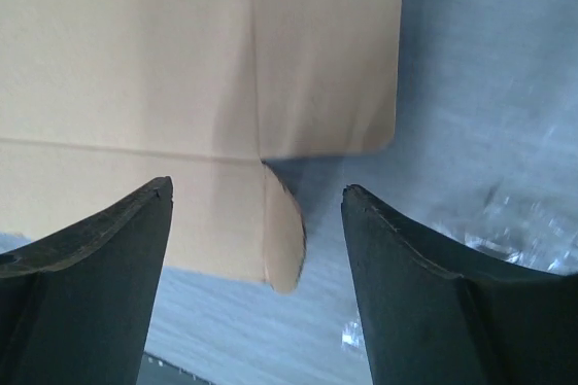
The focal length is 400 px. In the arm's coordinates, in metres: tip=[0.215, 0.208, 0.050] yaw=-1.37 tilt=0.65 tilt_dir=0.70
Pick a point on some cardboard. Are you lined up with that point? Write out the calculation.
Cardboard: pixel (128, 39)
Where the gripper would land if lowered vertically: (283, 159)
Error right in the image: about -0.075 m
Error up in the image: about 0.050 m
Image right, in the arm's axes = (cos(yaw), sin(yaw)) = (cos(-1.37), sin(-1.37)) = (0.199, -0.980)
Image up, in the arm's axes = (-sin(yaw), cos(yaw)) = (0.980, 0.199)
Move = error right * image right + error up * image up = -0.075 * (0.199, -0.980) + 0.050 * (0.980, 0.199) = (0.034, 0.083) m
Goal = tip + move = (0.215, 0.208) + (0.034, 0.083) = (0.249, 0.291) m
Length of the move = sqrt(0.034^2 + 0.083^2) = 0.090 m
Lined up (within 0.02 m)? 0.090 >= 0.02, so no
